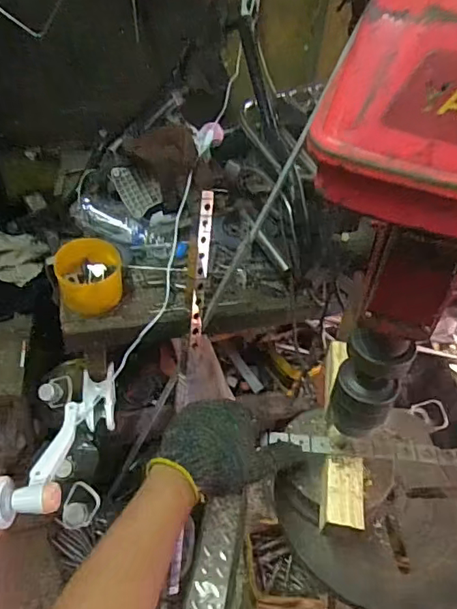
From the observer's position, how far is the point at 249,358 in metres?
1.23

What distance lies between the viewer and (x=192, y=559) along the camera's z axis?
3.600 ft

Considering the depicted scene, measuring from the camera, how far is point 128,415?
109.7cm

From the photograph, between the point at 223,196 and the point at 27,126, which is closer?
the point at 223,196

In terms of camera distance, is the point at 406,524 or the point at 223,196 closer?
the point at 406,524

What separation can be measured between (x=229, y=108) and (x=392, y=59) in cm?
89.1

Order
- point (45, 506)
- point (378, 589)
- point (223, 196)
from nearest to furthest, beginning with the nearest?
1. point (378, 589)
2. point (45, 506)
3. point (223, 196)

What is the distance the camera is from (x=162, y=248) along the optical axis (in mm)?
986

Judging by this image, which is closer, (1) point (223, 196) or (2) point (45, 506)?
(2) point (45, 506)

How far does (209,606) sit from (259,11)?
1324 millimetres

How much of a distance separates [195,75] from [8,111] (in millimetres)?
450

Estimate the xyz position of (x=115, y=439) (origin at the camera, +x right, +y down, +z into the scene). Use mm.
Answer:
(-247, 293, 1095)

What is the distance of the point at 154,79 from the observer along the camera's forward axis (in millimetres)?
1161

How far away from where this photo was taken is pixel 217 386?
1102 mm

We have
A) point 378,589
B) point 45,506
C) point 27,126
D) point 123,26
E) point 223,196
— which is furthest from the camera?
point 27,126

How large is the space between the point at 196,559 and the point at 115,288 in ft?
2.06

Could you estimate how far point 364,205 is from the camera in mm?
256

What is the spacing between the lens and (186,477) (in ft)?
1.48

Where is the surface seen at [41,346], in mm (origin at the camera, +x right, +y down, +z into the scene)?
(-468, 106, 1256)

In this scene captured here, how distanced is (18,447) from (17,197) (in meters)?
0.61

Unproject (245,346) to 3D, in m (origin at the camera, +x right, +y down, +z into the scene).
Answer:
(0.041, 0.103, 1.232)

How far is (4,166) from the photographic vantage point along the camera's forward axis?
4.056 feet

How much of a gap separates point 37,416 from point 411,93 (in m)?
1.18
